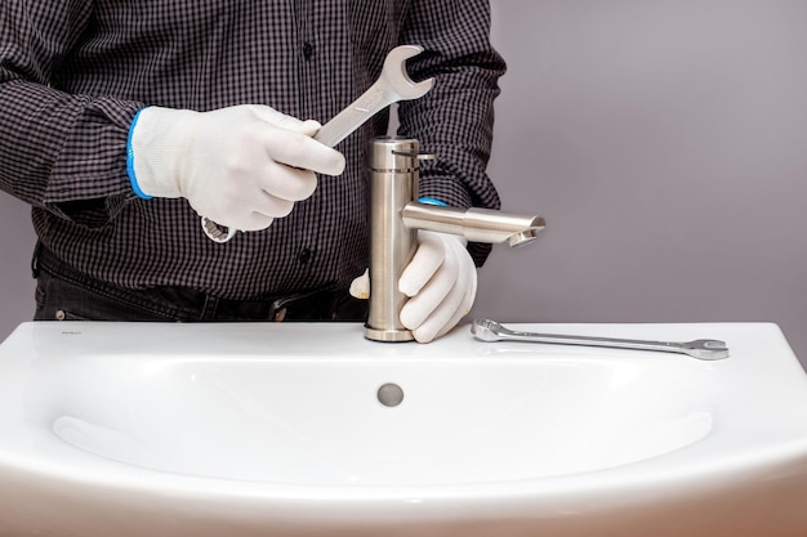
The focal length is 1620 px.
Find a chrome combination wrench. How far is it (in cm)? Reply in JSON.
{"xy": [515, 335], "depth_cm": 133.7}
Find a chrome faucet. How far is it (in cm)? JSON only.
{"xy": [406, 223], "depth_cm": 130.6}
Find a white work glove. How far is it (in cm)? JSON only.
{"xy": [230, 161], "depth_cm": 123.0}
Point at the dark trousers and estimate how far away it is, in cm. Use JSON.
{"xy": [174, 301], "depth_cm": 144.7}
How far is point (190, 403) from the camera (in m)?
1.286
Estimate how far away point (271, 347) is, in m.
1.329
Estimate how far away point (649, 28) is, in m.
1.805
